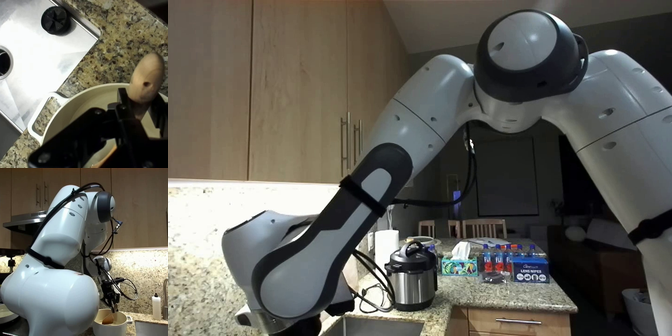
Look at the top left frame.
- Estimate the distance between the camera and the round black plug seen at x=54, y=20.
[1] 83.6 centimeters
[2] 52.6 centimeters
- 2
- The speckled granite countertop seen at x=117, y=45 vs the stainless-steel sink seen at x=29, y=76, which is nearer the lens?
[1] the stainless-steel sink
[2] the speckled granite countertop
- 2
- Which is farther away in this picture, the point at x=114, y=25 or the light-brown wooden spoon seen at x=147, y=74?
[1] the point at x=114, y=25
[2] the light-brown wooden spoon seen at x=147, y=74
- 1
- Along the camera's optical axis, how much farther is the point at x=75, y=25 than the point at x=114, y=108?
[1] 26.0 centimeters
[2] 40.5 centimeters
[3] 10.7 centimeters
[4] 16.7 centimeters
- 2
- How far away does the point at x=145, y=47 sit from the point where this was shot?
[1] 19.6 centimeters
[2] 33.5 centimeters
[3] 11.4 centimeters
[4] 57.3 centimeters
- 2
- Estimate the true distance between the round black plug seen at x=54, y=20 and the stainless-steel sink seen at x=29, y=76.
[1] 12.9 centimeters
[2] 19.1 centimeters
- 2
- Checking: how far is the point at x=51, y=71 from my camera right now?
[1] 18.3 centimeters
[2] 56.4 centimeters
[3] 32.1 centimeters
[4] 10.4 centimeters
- 2
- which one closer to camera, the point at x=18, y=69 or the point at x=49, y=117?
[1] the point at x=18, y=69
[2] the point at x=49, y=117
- 2
